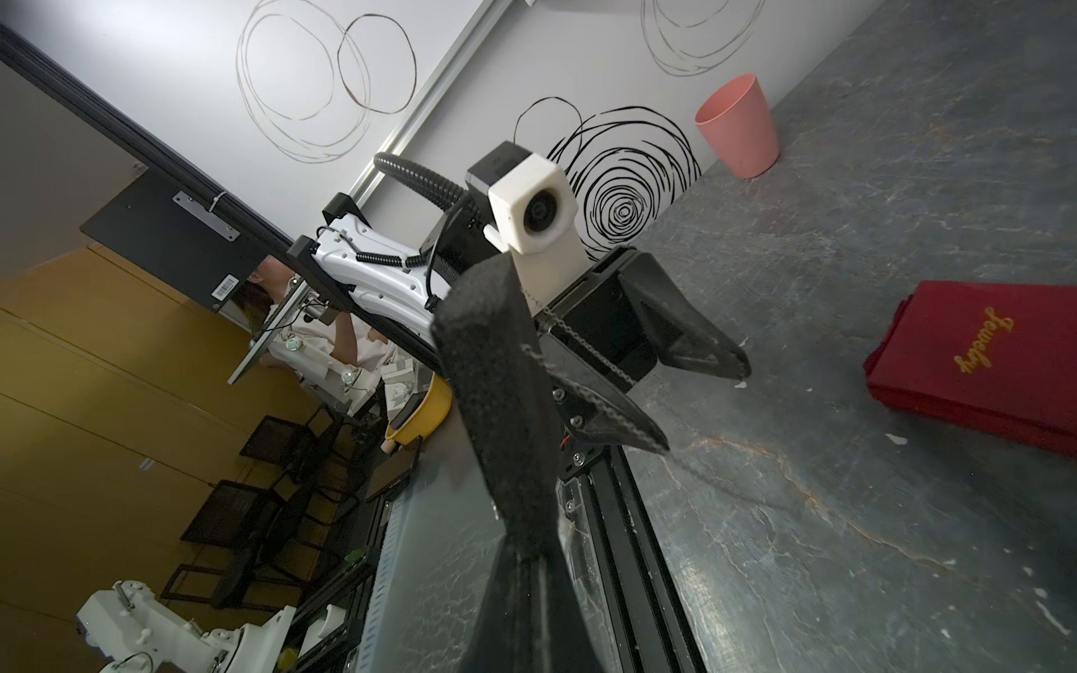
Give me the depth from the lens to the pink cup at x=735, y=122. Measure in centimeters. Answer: The pink cup at x=735, y=122 sits about 46.5 centimeters away.
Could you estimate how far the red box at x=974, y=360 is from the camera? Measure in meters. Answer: The camera is 0.221 meters from the red box at x=974, y=360.
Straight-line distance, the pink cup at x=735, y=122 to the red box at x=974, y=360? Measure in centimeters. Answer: My estimate is 35.6 centimeters.
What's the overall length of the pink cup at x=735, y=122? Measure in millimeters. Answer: I make the pink cup at x=735, y=122 about 120 millimeters.
